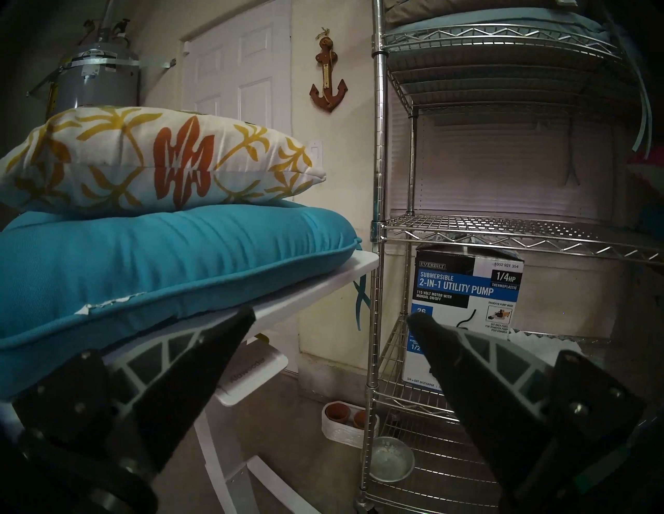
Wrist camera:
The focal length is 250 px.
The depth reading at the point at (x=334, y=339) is 118.4 cm.
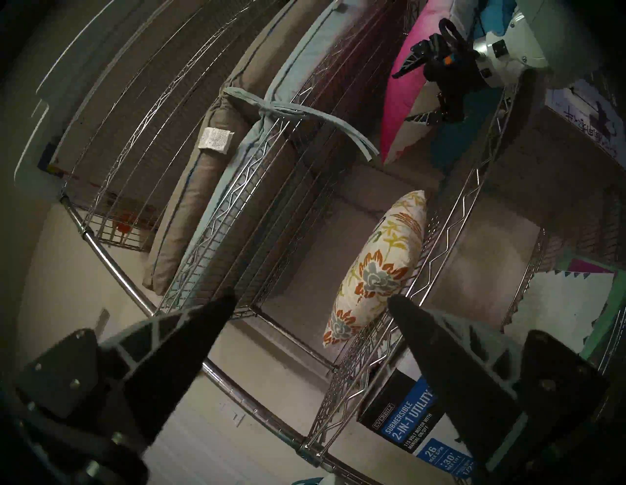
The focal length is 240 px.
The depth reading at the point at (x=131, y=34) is 54.4 cm.
